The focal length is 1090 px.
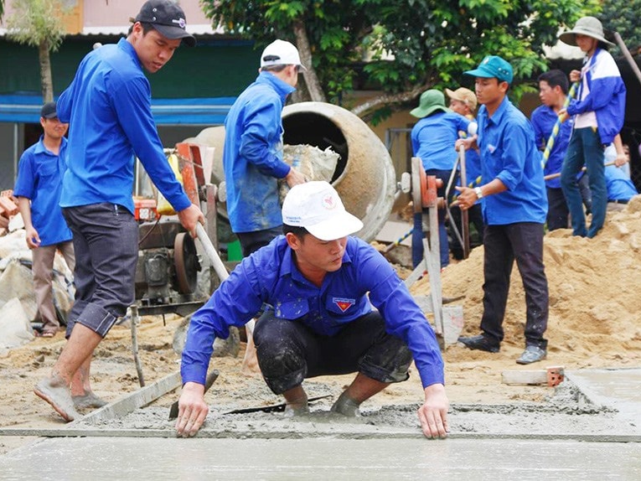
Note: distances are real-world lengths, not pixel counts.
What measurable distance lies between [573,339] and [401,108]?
7.07 metres

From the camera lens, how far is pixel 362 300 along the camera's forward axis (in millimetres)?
4477

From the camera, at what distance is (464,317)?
27.9 feet

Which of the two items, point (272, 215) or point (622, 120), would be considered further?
point (622, 120)

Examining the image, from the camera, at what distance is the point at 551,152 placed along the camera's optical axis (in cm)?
1028

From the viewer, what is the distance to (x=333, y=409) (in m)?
4.62

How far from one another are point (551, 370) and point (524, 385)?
9.3 inches

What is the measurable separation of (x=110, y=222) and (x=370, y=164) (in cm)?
371

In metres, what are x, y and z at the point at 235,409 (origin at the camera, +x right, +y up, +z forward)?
(-0.38, -0.75, 4.83)

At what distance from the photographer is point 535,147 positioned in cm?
741

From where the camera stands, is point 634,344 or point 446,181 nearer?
point 634,344

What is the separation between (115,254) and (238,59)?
12108 mm

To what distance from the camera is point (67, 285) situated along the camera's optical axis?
9.65 m

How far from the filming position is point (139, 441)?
404cm

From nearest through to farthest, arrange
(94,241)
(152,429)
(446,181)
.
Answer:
1. (152,429)
2. (94,241)
3. (446,181)

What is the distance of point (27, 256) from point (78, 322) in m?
5.53

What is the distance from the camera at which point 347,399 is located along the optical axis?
4559mm

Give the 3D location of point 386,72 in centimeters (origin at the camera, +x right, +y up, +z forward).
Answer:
(84, 214, 1383)

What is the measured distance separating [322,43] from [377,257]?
32.5ft

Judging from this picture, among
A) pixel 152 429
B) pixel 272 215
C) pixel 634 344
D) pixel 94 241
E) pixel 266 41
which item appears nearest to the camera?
pixel 152 429

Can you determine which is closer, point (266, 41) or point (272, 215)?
point (272, 215)

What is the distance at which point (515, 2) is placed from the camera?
13622 millimetres

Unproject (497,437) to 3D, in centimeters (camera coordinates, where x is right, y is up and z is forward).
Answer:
(66, -73, 404)
